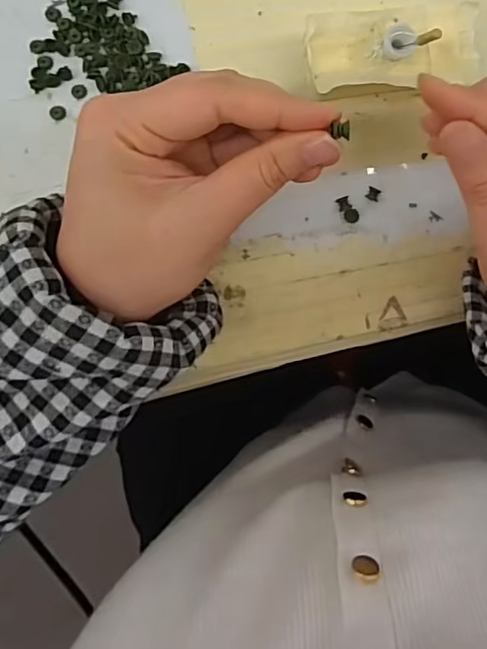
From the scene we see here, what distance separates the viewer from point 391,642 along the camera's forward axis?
8.55 inches

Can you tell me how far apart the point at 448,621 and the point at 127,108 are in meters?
0.21

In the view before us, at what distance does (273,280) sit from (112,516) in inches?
13.17

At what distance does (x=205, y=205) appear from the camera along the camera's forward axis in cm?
19.2

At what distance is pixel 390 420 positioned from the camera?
0.37m

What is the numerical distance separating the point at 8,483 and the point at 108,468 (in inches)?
12.00

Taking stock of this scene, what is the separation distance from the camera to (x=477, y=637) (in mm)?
212

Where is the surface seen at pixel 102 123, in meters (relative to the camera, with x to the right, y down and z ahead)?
(-0.046, -0.069, 0.180)

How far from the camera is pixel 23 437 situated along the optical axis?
0.23 metres

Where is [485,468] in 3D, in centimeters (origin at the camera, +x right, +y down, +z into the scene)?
(11.7, 6.2, 26.7)

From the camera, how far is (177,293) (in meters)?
0.21

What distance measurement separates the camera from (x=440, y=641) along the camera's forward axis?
21.4 cm

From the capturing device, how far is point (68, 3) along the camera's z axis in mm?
254

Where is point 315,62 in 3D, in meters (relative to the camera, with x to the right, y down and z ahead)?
(0.033, -0.120, 0.221)

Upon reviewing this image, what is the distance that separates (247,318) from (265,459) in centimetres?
8.5

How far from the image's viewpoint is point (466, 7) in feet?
0.68

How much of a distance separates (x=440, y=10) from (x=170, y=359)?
0.19m

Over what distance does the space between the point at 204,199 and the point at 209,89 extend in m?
0.04
